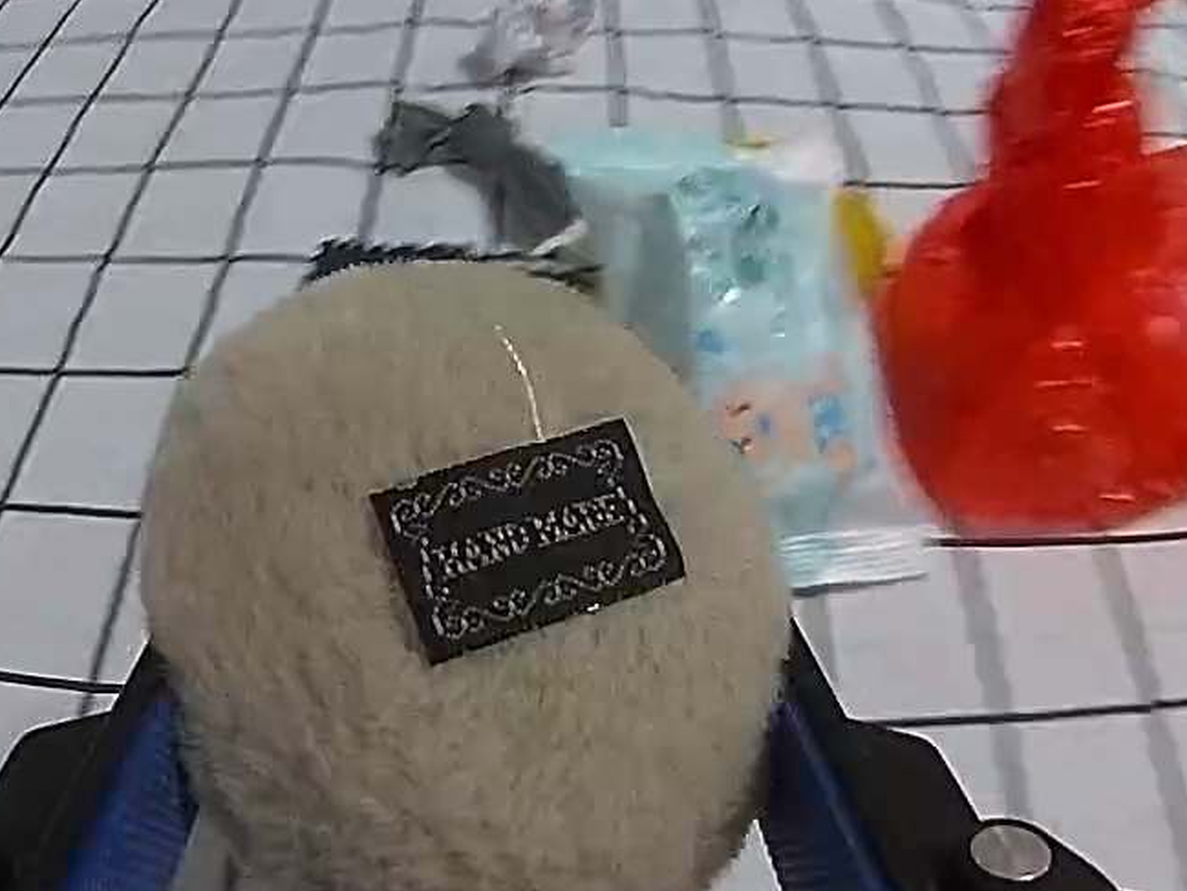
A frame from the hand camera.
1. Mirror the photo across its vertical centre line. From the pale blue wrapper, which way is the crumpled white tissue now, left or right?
right
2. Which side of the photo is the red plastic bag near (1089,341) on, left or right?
right
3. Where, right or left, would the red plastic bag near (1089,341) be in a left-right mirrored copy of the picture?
left
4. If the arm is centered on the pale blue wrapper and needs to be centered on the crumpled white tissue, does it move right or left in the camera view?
left
